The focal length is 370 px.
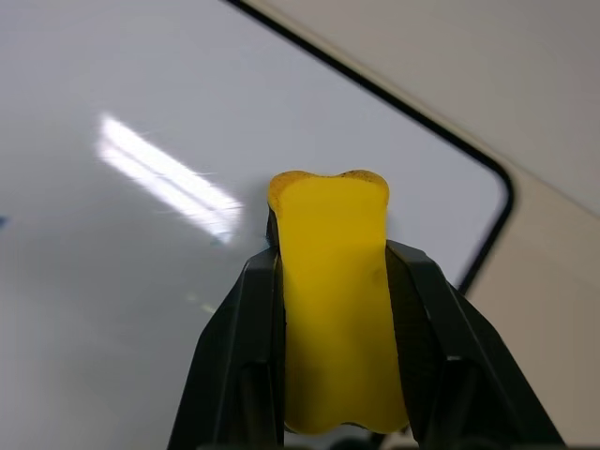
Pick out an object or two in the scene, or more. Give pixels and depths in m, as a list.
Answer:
- whiteboard [141,122]: 0.127 m
- eraser [336,305]: 0.089 m

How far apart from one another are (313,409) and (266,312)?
0.03 metres

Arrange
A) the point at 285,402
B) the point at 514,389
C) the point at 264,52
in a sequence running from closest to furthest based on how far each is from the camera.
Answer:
the point at 514,389, the point at 285,402, the point at 264,52

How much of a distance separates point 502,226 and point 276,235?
0.09 meters

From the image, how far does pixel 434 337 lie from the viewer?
2.55 inches

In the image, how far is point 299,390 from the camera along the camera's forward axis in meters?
0.08

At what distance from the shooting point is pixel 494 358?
0.06 m

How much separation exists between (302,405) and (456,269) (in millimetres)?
71

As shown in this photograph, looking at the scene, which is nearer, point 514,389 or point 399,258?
point 514,389

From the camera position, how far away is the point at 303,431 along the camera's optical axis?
8.2cm

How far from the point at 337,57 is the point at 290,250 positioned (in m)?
0.08

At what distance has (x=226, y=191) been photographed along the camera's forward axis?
4.95 inches

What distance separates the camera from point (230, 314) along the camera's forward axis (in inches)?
2.80

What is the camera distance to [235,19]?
13.4 cm

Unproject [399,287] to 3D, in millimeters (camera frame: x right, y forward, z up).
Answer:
(24, 83, -14)

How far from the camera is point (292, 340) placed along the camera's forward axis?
86 millimetres

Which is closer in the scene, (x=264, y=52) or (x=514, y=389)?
(x=514, y=389)

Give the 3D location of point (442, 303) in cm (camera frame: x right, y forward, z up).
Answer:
(2.8, 7.0, -1.5)
